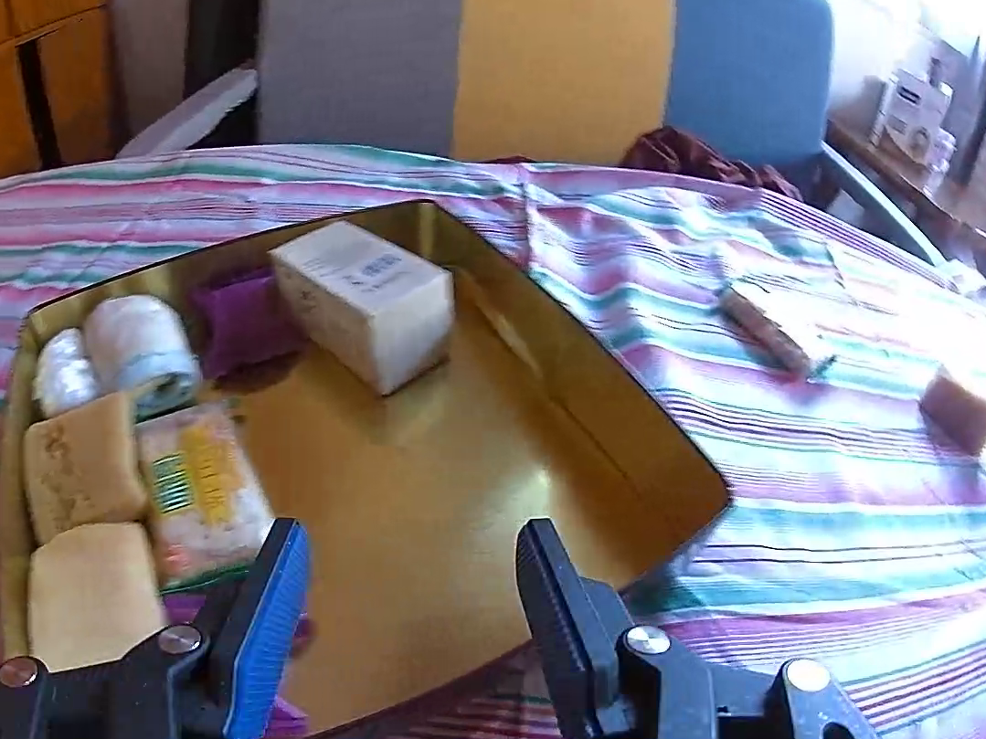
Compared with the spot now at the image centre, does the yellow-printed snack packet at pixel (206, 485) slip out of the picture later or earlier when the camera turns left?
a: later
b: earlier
a
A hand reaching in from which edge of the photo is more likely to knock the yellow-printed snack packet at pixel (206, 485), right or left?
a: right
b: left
b
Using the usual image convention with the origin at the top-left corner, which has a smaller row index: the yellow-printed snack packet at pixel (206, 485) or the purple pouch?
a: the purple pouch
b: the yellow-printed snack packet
a
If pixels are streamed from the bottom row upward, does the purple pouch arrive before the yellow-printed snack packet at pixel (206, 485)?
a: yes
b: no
b
